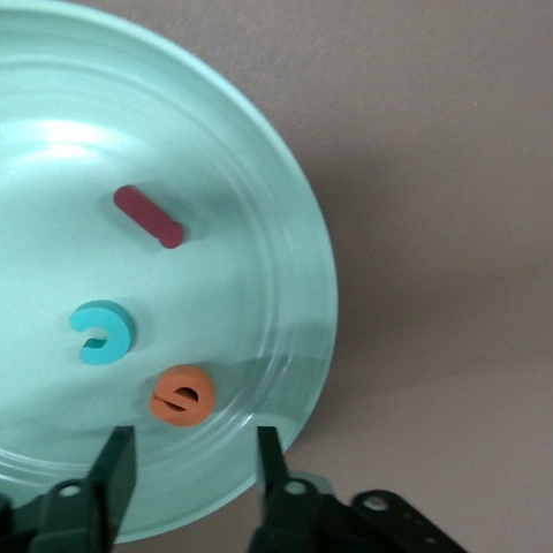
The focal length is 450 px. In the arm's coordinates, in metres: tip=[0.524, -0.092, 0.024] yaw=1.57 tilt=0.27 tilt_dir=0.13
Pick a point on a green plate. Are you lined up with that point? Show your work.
Green plate: at (2, 115)
Where the gripper would land: (195, 421)
Gap right in the picture ≈ -0.058 m
Gap up in the picture ≈ 0.117 m
Picture right, in the arm's axes = (cos(yaw), sin(yaw)) = (cos(1.57), sin(1.57)) = (0.001, 1.000)
Picture up, in the arm's axes = (-sin(yaw), cos(yaw)) = (-1.000, 0.001)
Move = gap right × picture right + gap up × picture up = -0.058 × (0.001, 1.000) + 0.117 × (-1.000, 0.001) = (-0.117, -0.058) m
New position = tip + move = (0.524, -0.092) + (-0.117, -0.058) = (0.407, -0.150) m
Length of the move = √((-0.117)² + (-0.058)²) = 0.131 m
Lined up (within 0.02 m)? 0.131 ≥ 0.02, so no
